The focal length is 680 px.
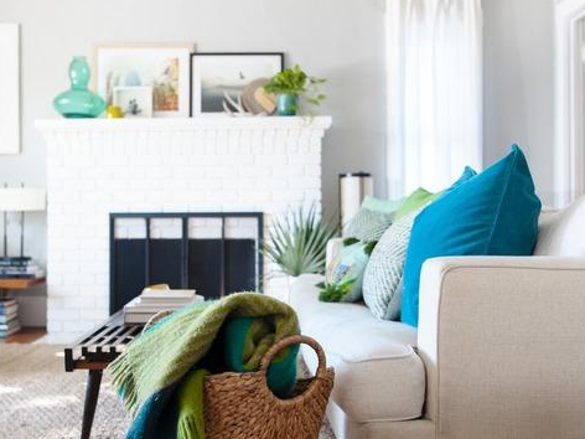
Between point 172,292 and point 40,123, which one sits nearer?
point 172,292

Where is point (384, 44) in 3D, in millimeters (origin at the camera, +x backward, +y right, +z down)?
(-4979, 666, -1263)

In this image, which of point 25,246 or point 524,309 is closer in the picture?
point 524,309

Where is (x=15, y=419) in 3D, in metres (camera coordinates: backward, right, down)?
(-2.45, -1.03, 0.74)

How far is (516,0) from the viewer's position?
16.4 ft

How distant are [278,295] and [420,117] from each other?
1.63m

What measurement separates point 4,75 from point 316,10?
232cm

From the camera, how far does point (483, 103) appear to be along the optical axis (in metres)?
4.98

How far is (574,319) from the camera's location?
1505 mm

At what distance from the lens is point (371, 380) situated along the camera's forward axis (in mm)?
1498

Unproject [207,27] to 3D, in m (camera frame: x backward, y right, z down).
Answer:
(-4.99, -0.62, -1.39)

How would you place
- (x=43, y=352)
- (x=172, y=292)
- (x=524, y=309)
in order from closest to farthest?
(x=524, y=309) < (x=172, y=292) < (x=43, y=352)

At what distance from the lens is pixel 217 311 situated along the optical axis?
4.38 ft

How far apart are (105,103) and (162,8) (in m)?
0.81

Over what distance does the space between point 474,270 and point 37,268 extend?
4.00 m

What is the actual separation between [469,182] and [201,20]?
3.61m

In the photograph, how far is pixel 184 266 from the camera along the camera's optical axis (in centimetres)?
459

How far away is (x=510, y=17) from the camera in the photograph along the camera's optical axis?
5003mm

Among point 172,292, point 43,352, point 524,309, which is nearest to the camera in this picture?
point 524,309

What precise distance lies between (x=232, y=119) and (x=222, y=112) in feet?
1.07

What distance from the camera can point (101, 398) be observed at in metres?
2.74

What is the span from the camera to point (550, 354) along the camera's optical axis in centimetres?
150

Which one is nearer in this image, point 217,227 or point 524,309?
point 524,309
